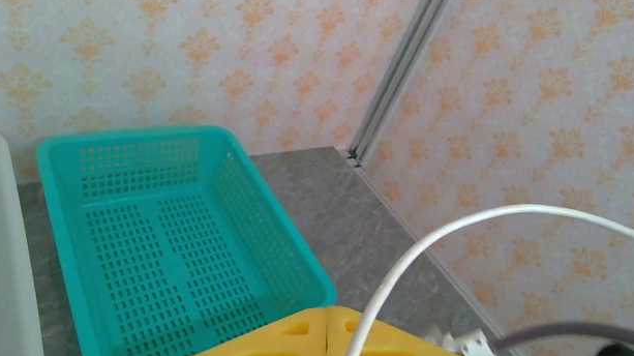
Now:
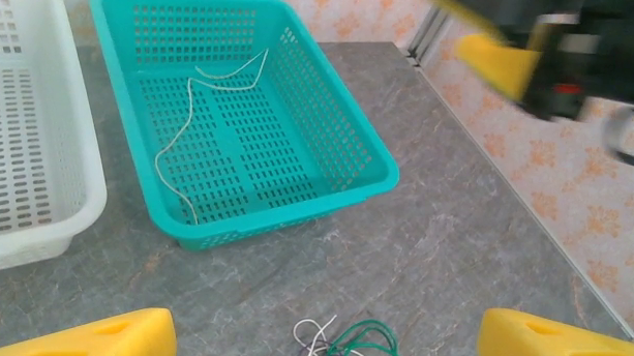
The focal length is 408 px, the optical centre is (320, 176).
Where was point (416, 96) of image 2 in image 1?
[357, 199]
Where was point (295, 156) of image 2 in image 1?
[241, 276]
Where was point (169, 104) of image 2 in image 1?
[115, 235]
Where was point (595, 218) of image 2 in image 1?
[530, 305]
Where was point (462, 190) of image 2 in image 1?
[405, 290]
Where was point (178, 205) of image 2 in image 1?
[122, 345]
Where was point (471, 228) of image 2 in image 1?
[415, 329]
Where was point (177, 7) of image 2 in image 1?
[123, 145]
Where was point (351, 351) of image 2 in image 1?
out of view
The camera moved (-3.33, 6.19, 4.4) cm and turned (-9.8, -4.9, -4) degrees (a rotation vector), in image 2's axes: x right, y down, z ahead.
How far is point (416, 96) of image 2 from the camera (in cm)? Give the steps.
Match in image 1: (357, 199)
Lens distortion: small
With the camera's turn undone = (357, 199) rotated by (9.8, 4.9, 4) degrees = (394, 133)
Shift in y = 133 - 96 = 37 px
Pixels from centre = 133 - 176 = -43 px
Depth = (focal length · move down - pixels from centre · move ahead) / shift = (408 · 6.19 - (-43) · 4.4) / 37 = (2525.52 - (-189.2)) / 37 = 2714.72 / 37 = 73.4 cm
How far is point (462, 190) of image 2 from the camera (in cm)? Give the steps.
Match in image 1: (405, 290)
Lens distortion: small
With the camera's turn undone = (405, 290) rotated by (9.8, 4.9, 4) degrees = (433, 226)
Shift in y = 226 - 190 = 36 px
Pixels from centre = 226 - 176 = 50 px
Depth = (focal length · move down - pixels from centre · move ahead) / shift = (408 · 6.19 - 50 · 4.4) / 36 = (2525.52 - 220) / 36 = 2305.52 / 36 = 64.0 cm
